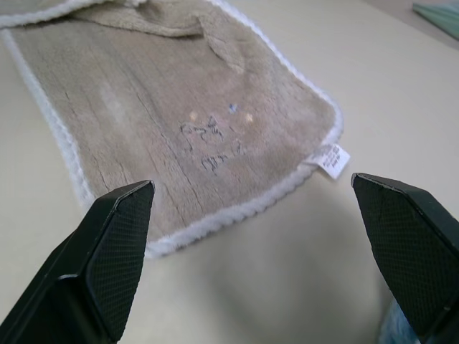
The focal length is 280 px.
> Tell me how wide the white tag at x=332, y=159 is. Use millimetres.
around 20 mm
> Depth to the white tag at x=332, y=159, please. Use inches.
around 7.5 in
